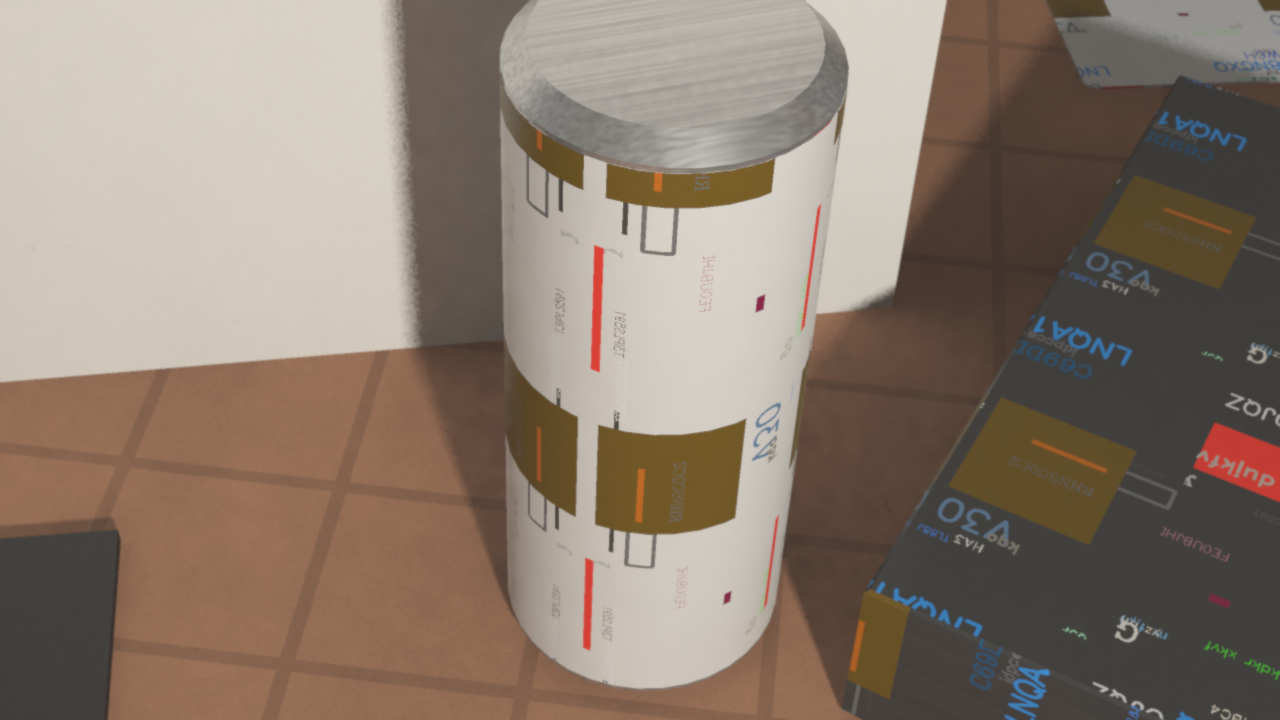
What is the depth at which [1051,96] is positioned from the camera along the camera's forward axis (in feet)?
1.661

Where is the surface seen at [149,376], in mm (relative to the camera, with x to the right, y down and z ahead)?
(-107, 4, 421)

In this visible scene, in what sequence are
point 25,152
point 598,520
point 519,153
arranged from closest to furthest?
point 519,153
point 598,520
point 25,152

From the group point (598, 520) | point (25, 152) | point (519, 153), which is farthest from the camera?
point (25, 152)

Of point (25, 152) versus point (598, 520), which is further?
point (25, 152)

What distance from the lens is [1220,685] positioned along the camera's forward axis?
32.7cm

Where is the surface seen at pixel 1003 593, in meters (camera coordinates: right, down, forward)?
(0.064, 0.041, 0.340)

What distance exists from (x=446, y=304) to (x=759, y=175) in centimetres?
15.8

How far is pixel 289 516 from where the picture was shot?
394mm

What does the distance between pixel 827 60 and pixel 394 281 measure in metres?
0.155

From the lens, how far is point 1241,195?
421mm

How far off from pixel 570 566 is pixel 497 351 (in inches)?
3.89

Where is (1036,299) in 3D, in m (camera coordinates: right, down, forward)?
(0.093, -0.014, 0.450)

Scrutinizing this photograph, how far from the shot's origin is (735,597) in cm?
35.0

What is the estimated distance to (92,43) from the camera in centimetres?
36.2

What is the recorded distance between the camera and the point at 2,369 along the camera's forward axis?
0.416 meters

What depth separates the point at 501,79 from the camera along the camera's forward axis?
0.288 metres

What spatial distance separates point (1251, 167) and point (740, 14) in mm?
181

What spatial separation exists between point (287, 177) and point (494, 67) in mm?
49

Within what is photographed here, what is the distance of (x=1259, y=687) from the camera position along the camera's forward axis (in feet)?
1.074

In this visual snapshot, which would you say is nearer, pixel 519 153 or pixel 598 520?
pixel 519 153

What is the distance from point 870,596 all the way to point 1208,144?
0.158 meters
